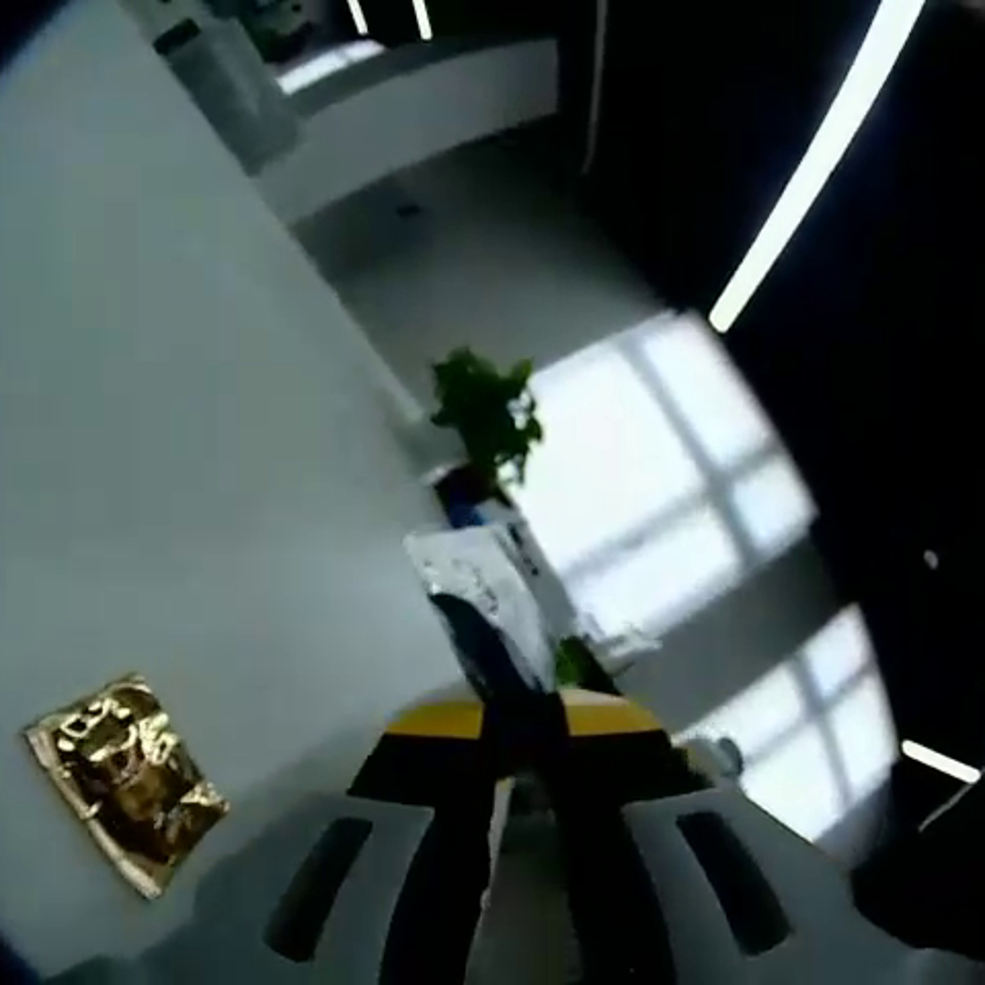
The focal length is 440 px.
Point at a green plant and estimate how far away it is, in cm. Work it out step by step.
Pixel: (487, 405)
Endpoints: (485, 474), (489, 361)
Apparent span = sqrt((489 - 485)^2 + (474 - 361)^2) = 113 px
Actual span: about 30.1 cm
Depth = focal length * actual span / apparent span = 440 * 30.1 / 113 = 117.2 cm
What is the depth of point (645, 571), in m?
2.286
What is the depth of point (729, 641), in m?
2.149
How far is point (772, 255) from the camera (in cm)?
151.5
